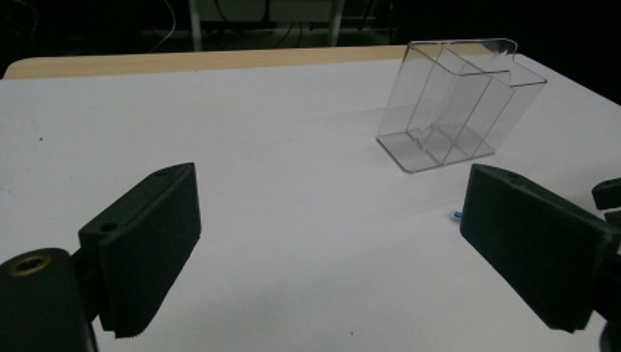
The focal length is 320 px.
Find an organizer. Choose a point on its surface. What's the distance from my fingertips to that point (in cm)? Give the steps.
Where the fingertips would meet: pixel (339, 181), depth ≈ 11.2 cm
Organizer: pixel (465, 93), depth ≈ 24.8 cm
Forward = object depth − fingertip depth = 24.8 − 11.2 = 13.6 cm
Right of the fingertips ≈ 11.1 cm
Down from the fingertips ≈ -6.7 cm
Distance = √(forward² + right² + down²) = √(13.6² + 11.1² + (-6.7)²) = 18.8 cm
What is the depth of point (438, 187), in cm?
29.5
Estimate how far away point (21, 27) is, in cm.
133.2
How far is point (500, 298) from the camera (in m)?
0.219
